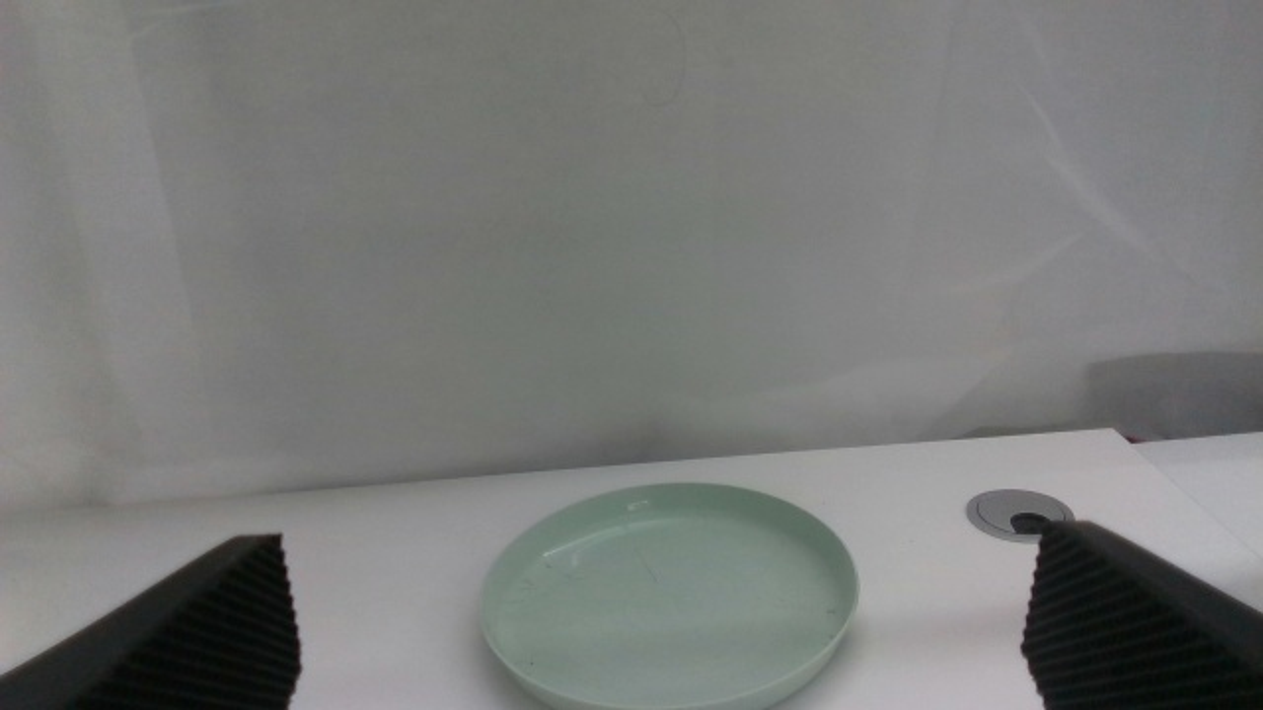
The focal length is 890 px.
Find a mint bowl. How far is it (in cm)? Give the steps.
Location: (675, 588)
Edges: (482, 596), (857, 596)
Apparent size = 857 - 482 = 375 px
Real size ≈ 18.4 cm
Depth = focal length × real size / apparent size = 890 × 18.4 / 375 = 43.7 cm
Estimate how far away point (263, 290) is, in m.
0.568
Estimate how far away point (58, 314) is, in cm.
56.5
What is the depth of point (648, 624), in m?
0.433
